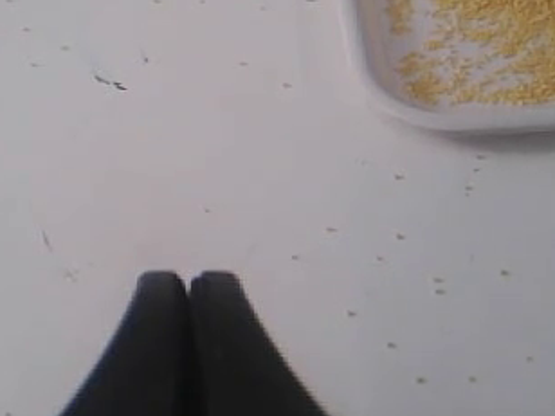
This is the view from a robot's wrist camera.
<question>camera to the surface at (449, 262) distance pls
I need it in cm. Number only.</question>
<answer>27.0</answer>
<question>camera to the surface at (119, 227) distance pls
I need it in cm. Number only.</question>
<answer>27.8</answer>
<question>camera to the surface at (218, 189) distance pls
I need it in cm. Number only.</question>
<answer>28.6</answer>
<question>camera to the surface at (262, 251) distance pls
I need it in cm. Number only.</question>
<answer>27.2</answer>
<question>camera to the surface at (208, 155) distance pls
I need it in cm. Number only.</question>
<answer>29.4</answer>
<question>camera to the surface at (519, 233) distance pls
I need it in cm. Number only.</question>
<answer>27.5</answer>
